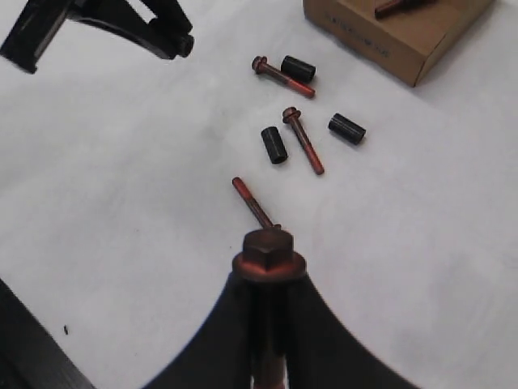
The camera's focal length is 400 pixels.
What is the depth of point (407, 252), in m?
0.355
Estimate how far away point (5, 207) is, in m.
0.413
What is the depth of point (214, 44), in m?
0.454
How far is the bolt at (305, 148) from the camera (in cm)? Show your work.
Actual size ≈ 7.0 cm
Edges: (288, 107), (315, 172)
Size in the image = √((315 - 288)² + (172 - 107)²) = 70 px
Distance = focal length · actual size / size in the image = 400 · 7.0 / 70 = 40.0 cm
